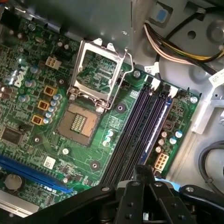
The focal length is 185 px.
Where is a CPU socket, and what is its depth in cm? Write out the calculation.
Location: (80, 122)
Edges: (62, 117), (94, 130)
Size in the image = √((94 - 62)² + (130 - 117)²) = 35 px
Real size ≈ 4.0 cm
Depth = focal length · real size / size in the image = 185 · 4.0 / 35 = 21.1 cm
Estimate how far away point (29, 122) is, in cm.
21.7
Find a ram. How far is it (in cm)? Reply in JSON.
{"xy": [160, 123], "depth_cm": 18.7}
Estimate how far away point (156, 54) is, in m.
0.221
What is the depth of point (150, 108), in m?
0.216
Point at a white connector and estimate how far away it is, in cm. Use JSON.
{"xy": [161, 161], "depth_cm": 20.8}
